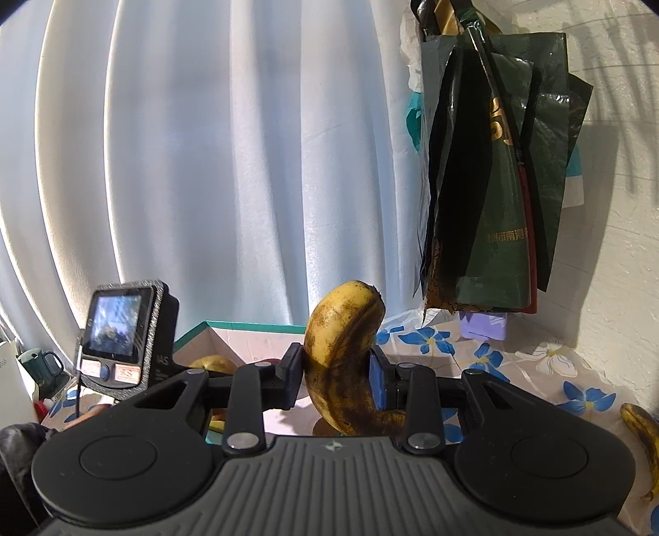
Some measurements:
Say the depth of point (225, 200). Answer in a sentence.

The depth of point (225, 200) is 18.7 in.

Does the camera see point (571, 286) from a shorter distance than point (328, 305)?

No.

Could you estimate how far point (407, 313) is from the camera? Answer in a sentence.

Relative to the camera, point (407, 313) sits at a depth of 23.8 in.

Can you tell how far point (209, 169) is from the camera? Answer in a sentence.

The camera depth at point (209, 169) is 17.7 in.

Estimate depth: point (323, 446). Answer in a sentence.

The image puts point (323, 446) at a depth of 2.2 in.

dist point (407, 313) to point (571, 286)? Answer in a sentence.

A string stretched from point (407, 313) to point (571, 286) would measure 12.8 in.

